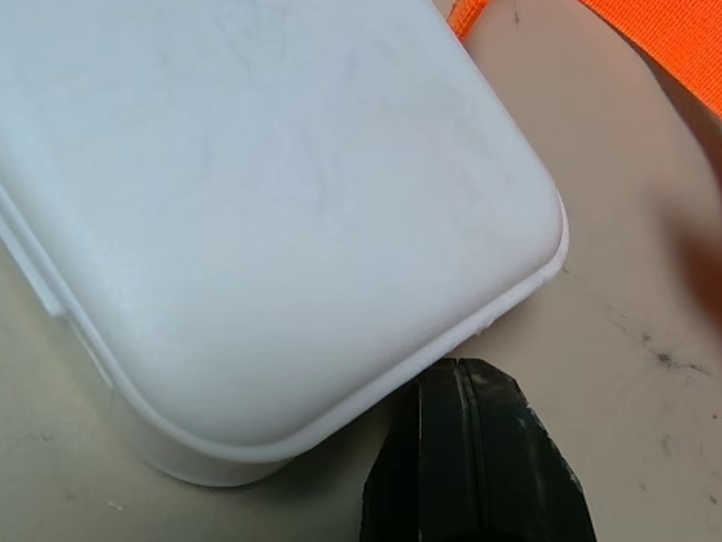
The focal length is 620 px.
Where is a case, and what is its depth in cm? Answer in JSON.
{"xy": [230, 176], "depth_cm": 9.3}
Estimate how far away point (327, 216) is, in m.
0.097
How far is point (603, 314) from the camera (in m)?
0.164
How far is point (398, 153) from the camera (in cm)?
10.7
